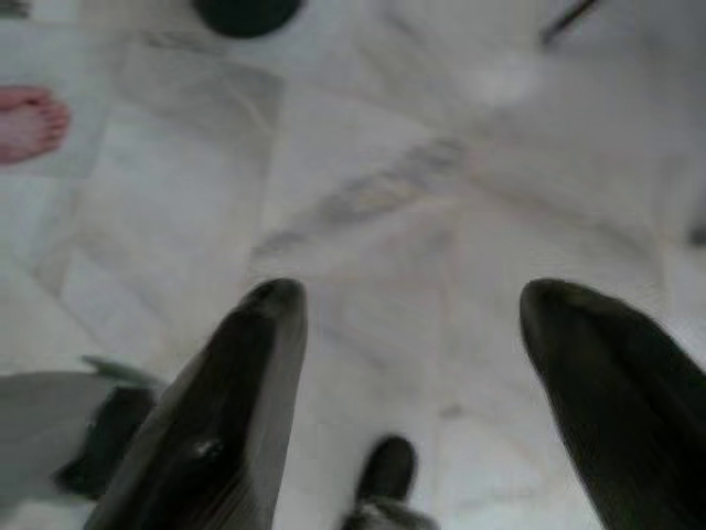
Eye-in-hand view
Q: Taking the spot at (677, 361) as the closer one, how much farther is the spot at (644, 76), in millimetres?
A: It's 750 mm farther away.
Q: Depth of the spot at (217, 169) from the viewer, in millimetres?
A: Estimated at 807 mm.
Q: Camera distance of the spot at (485, 27), in millimetres?
A: The camera is 815 mm from the spot at (485, 27).
Q: How far is the spot at (261, 163) from me, looking through this camera, in millimetres?
A: It's roughly 797 mm from the lens.
Q: Camera distance of the spot at (509, 107), in millimetres?
A: About 795 mm.
Q: If you stretched a string from the spot at (261, 163) straight to the spot at (677, 361), how long would it be, in millimetres?
A: The distance is about 782 mm.
